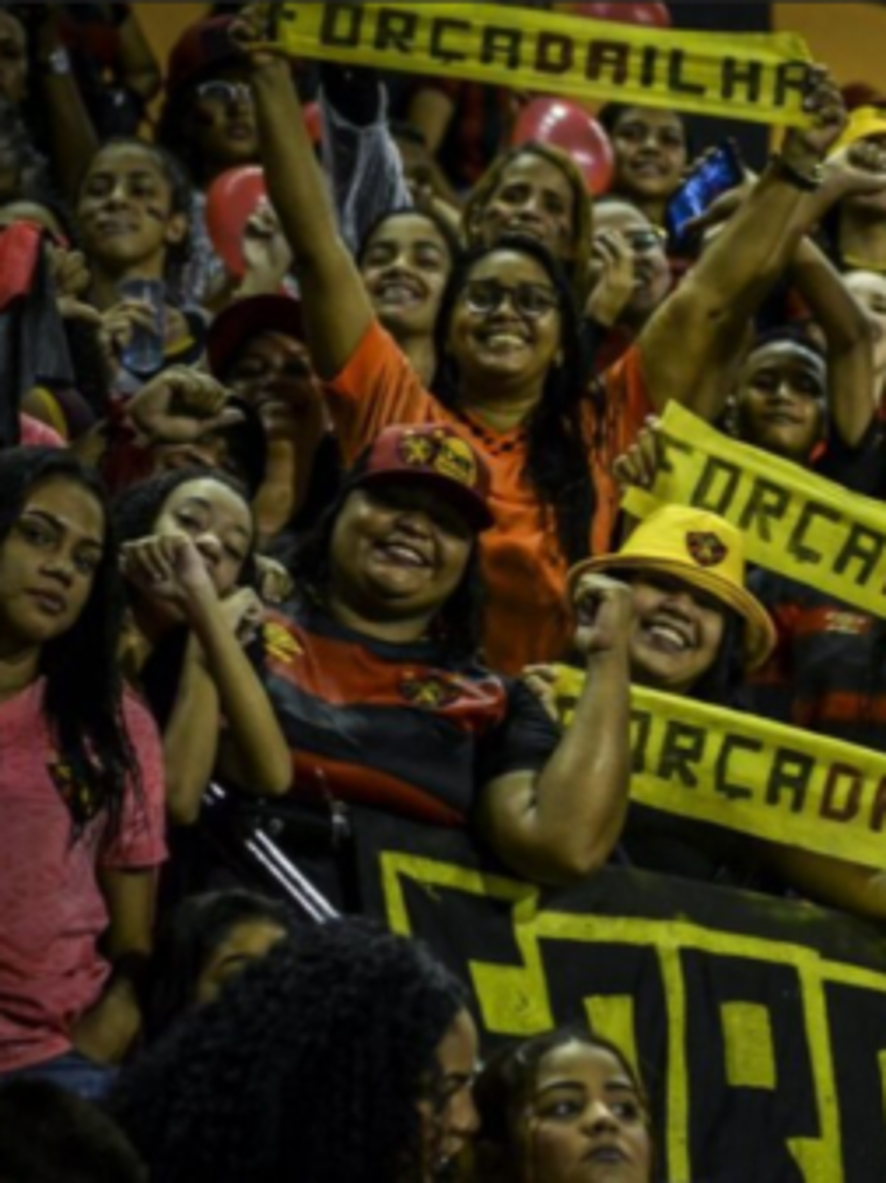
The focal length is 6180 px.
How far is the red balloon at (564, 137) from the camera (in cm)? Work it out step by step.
Edge pixels: (518, 112), (613, 176)
Actual size ≈ 26.4 cm
Apparent size = √((613 − 518)² + (176 − 112)²) = 115 px
Distance from the camera = focal length × actual size ÷ apparent size = 6180 × 26.4 ÷ 115 = 1418.7 cm
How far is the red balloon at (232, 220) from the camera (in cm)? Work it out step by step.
Edge pixels: (260, 166), (229, 275)
Actual size ≈ 24.1 cm
Apparent size = √((260 − 229)² + (275 − 166)²) = 113 px
Distance from the camera = focal length × actual size ÷ apparent size = 6180 × 24.1 ÷ 113 = 1318.0 cm
